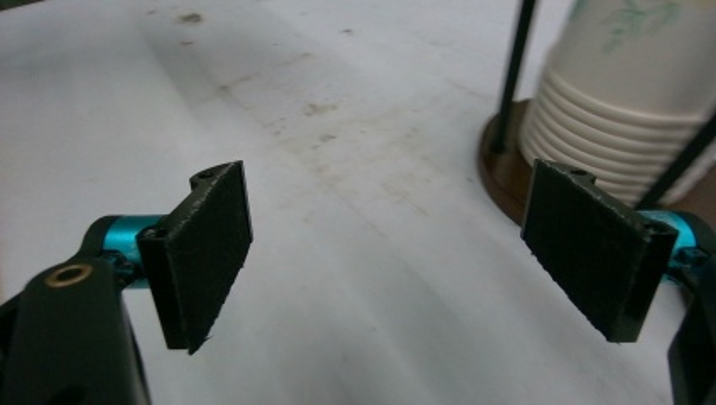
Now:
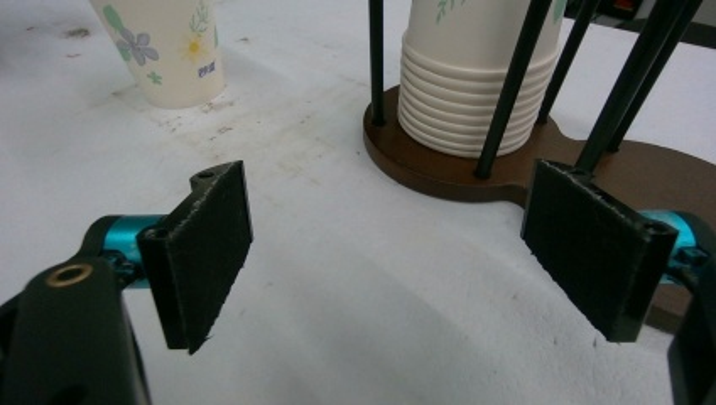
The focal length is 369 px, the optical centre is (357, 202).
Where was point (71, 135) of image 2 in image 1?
[184, 131]
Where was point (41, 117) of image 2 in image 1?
[159, 109]
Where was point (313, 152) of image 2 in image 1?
[420, 174]
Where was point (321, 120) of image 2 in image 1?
[429, 135]
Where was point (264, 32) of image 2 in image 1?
[367, 23]
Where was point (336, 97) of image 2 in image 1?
[446, 107]
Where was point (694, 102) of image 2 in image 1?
out of view
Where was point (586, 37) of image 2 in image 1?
out of view
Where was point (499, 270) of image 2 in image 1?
[639, 357]
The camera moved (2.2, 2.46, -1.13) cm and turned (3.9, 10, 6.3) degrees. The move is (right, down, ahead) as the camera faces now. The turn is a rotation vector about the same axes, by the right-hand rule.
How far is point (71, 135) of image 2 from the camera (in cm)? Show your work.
In image 1: (184, 131)
Lens distortion: small
With the camera's turn undone = (184, 131) rotated by (-3.9, -10, -6.3) degrees = (93, 176)
Shift in y = 176 − 135 = 41 px
Pixels from centre = 176 − 202 = -26 px
Depth = (focal length × move down − pixels from centre × move ahead) ÷ shift = (369 × 2.46 − (-26) × (-1.13)) ÷ 41 = (907.74 − 29.38) ÷ 41 = 878.36 ÷ 41 = 21.4 cm
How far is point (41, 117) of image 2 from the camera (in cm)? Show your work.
In image 1: (159, 109)
Lens distortion: small
With the camera's turn undone = (159, 109) rotated by (-3.9, -10, -6.3) degrees = (61, 154)
Shift in y = 154 − 117 = 37 px
Pixels from centre = 154 − 202 = -48 px
Depth = (focal length × move down − pixels from centre × move ahead) ÷ shift = (369 × 2.46 − (-48) × (-1.13)) ÷ 37 = (907.74 − 54.24) ÷ 37 = 853.5 ÷ 37 = 23.1 cm
